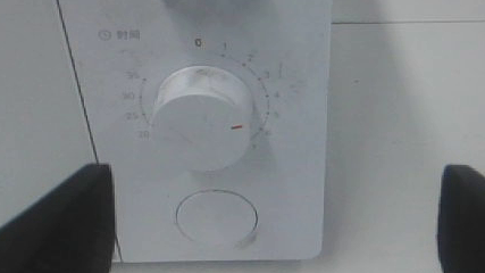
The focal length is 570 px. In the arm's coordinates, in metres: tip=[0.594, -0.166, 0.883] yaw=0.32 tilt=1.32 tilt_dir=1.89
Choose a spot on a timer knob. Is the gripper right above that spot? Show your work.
Timer knob: pixel (205, 117)
Where the gripper would land: below the picture
Error right in the picture ≈ -0.024 m
Error up in the picture ≈ 0.069 m
Picture right, in the arm's axes = (cos(yaw), sin(yaw)) = (cos(0.32), sin(0.32)) = (0.949, 0.315)
Picture up, in the arm's axes = (-sin(yaw), cos(yaw)) = (-0.315, 0.949)
Move = error right × picture right + error up × picture up = -0.024 × (0.949, 0.315) + 0.069 × (-0.315, 0.949) = (-0.045, 0.058) m
Goal = tip + move = (0.594, -0.166) + (-0.045, 0.058) = (0.549, -0.108) m
Length of the move = √((-0.045)² + 0.058²) = 0.073 m
Lined up (within 0.02 m)? 0.073 ≥ 0.02, so no
